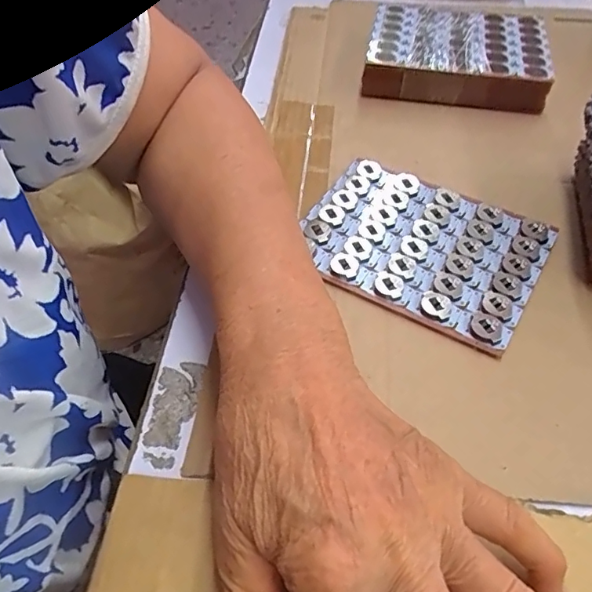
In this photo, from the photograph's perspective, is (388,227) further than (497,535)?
Yes

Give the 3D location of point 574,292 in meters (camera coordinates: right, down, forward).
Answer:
(0.166, -0.002, 0.292)

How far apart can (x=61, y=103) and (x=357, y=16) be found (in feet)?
1.241

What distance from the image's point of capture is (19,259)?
226 mm

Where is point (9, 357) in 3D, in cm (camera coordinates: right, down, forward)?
(-12.2, 2.7, 21.8)

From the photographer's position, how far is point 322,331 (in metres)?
0.206

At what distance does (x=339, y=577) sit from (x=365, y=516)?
0.021m

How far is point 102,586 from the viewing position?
204mm

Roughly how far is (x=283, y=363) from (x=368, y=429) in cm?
4.1

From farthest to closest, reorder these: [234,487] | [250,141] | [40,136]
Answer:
[250,141]
[40,136]
[234,487]

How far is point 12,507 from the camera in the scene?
0.219 m

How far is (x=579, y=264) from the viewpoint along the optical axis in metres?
0.306

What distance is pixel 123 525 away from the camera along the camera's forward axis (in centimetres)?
21.9

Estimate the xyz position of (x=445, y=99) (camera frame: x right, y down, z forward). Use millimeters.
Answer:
(122, -159, 414)

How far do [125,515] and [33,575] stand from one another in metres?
0.049

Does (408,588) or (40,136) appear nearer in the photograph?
(408,588)

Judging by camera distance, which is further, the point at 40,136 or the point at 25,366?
the point at 40,136

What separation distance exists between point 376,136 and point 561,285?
0.619 ft

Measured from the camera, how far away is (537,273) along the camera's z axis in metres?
0.294

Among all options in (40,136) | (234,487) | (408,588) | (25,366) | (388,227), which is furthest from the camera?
(388,227)

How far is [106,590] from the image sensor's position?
0.203 meters

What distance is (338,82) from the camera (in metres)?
0.451

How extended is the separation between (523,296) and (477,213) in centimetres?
7.0
